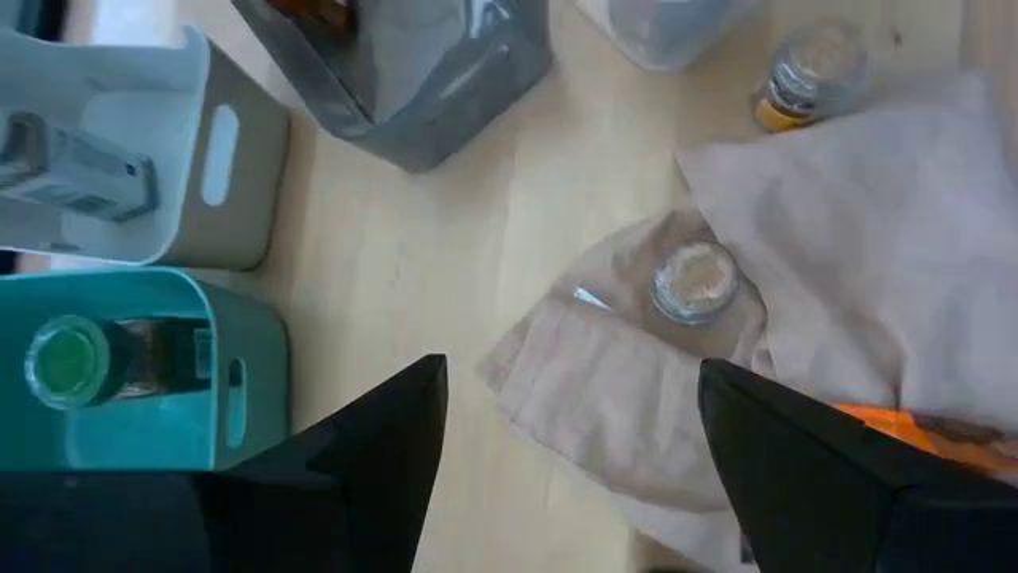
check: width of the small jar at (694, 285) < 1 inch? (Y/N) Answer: N
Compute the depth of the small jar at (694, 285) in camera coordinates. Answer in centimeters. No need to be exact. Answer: 24
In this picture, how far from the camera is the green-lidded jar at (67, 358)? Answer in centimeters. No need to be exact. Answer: 24
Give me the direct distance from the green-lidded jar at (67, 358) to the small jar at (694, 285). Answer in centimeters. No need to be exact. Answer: 30
